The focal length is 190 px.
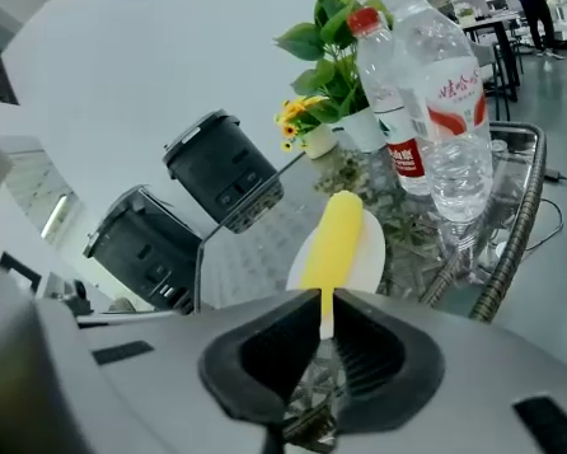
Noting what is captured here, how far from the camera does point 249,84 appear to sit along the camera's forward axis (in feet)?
4.911

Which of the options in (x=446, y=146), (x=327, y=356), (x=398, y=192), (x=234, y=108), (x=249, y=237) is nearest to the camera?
(x=446, y=146)

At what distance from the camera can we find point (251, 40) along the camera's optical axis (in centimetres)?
133.1

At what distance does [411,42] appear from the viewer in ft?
0.243

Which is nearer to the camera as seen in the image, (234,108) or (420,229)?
(420,229)

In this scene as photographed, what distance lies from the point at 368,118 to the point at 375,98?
172mm

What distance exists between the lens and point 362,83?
0.511ft

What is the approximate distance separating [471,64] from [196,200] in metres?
1.484

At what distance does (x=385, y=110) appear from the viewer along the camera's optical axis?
5.96 inches

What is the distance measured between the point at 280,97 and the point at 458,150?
1.927m

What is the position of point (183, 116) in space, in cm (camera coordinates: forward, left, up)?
(145.2, 89.4, 89.5)

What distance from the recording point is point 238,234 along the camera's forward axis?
51.7cm

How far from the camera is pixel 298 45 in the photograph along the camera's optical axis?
0.220 meters

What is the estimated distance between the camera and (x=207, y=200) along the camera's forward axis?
4.278 feet

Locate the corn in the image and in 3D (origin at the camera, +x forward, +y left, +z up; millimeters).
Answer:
(336, 234), at (207, -58, -9)

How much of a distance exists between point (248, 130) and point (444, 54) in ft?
5.945

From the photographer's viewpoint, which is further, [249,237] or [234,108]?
[234,108]

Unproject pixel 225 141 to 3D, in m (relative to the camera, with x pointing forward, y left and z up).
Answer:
(1.184, 0.392, 0.536)
